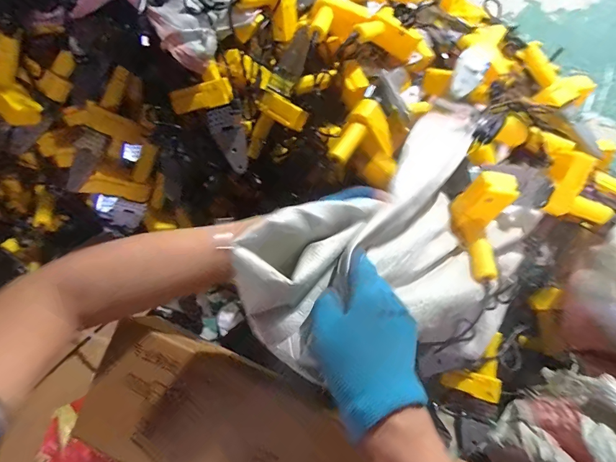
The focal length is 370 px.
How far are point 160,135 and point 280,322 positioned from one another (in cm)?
58.2

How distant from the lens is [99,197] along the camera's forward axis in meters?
0.855

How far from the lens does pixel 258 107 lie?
0.752 m

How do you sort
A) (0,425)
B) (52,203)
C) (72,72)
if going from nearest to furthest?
1. (0,425)
2. (72,72)
3. (52,203)

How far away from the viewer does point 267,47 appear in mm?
759

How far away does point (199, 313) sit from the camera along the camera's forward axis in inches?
36.52

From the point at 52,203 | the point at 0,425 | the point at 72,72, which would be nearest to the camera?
the point at 0,425

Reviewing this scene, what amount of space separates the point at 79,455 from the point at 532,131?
0.932 metres

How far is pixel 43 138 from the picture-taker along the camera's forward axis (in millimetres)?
845

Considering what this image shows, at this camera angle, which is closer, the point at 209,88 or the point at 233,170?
the point at 209,88

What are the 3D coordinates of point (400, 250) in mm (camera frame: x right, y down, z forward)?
(106, 22, 417)

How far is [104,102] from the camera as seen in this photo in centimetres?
80.2

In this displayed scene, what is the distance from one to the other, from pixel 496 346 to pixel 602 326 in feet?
0.635

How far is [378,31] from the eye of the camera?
0.724 meters

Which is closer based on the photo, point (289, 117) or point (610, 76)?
point (289, 117)

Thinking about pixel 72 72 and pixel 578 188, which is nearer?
pixel 578 188

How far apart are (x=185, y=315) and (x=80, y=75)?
58.5 cm

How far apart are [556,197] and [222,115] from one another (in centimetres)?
66.0

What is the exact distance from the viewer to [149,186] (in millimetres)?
841

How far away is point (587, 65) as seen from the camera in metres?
1.357

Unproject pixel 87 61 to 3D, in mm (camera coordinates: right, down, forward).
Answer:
(-456, -350, 764)

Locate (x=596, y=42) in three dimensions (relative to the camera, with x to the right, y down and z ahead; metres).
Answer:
(1.142, -0.746, 1.441)

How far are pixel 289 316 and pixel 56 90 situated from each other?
799 millimetres
